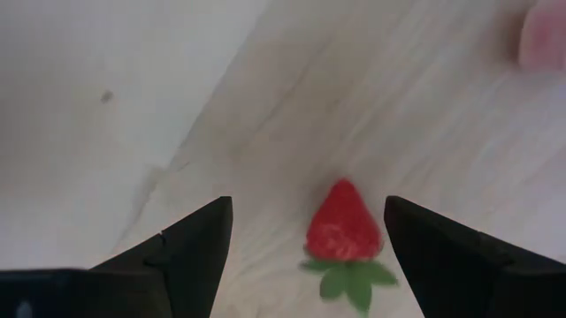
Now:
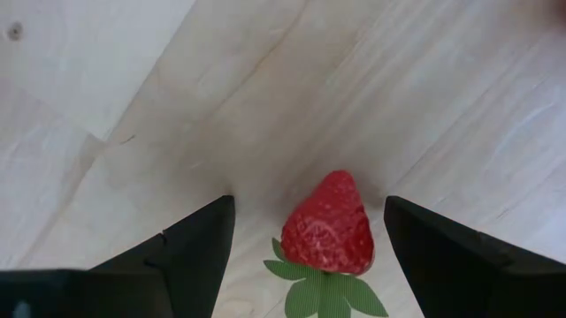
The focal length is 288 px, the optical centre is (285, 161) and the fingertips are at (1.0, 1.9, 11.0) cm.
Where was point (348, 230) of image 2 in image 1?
[353, 228]
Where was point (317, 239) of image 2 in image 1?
[330, 238]
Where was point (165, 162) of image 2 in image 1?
[210, 182]
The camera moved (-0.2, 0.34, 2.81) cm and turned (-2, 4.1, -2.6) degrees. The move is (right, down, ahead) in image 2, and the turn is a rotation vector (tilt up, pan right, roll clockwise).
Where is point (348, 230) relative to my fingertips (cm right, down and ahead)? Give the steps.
In image 1: (353, 228)
Lens distortion: small
Without the rotation = (353, 228) rotated by (2, -4.1, 2.6) degrees = (328, 219)
Parallax in x = 328 - 348 = -20 px
Pixels from centre = 328 - 285 = 43 px
Depth = (focal length · move right - pixels from centre · move ahead) / parallax = (288 · (-0.2) - 43 · 2.81) / (-20) = (-57.6 - 120.83) / (-20) = -178.43 / (-20) = 8.9 cm
Right of the camera = (x - centre x) · depth / focal length = (348 - 285) · 8.9 / 288 = 1.9 cm
Down from the camera = (y - centre y) · depth / focal length = (230 - 161) · 8.9 / 288 = 2.1 cm
Offset = (right, down, depth) - fingertips = (1.9, 2.1, 8.9) - (1.0, 1.9, 11.0) = (0.9, 0.2, -2.1) cm
If I closed now, would that point be between the fingertips? yes
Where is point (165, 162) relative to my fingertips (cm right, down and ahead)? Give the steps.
In image 1: (210, 182)
Lens distortion: small
Without the rotation = (210, 182) rotated by (2, -4.1, 2.6) degrees = (187, 168)
Parallax in x = 187 - 165 = 22 px
Pixels from centre = 187 - 285 = -98 px
Depth = (focal length · move right - pixels from centre · move ahead) / parallax = (288 · (-0.2) - (-98) · 2.81) / 22 = (-57.6 - (-275.38)) / 22 = 217.78 / 22 = 9.9 cm
Right of the camera = (x - centre x) · depth / focal length = (165 - 285) · 9.9 / 288 = -4.1 cm
Down from the camera = (y - centre y) · depth / focal length = (162 - 161) · 9.9 / 288 = 0.0 cm
Offset = (right, down, depth) - fingertips = (-4.1, 0.0, 9.9) - (1.0, 1.9, 11.0) = (-5.1, -1.9, -1.1) cm
If I closed now, would that point be between the fingertips? no
